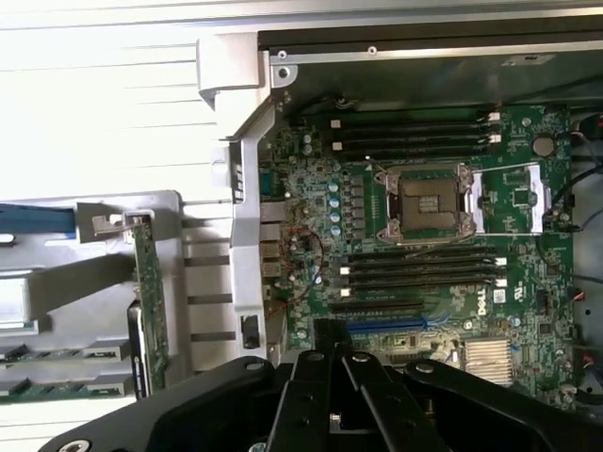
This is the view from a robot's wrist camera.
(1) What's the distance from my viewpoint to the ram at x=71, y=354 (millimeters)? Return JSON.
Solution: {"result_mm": 365}
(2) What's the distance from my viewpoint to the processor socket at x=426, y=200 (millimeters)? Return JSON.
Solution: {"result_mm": 360}
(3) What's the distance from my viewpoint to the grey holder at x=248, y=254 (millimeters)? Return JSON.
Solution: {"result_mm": 211}
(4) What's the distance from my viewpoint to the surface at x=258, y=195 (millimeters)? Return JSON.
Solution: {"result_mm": 226}
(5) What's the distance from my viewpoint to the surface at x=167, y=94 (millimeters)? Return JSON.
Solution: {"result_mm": 380}
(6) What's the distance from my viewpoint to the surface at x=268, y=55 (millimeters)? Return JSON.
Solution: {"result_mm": 208}
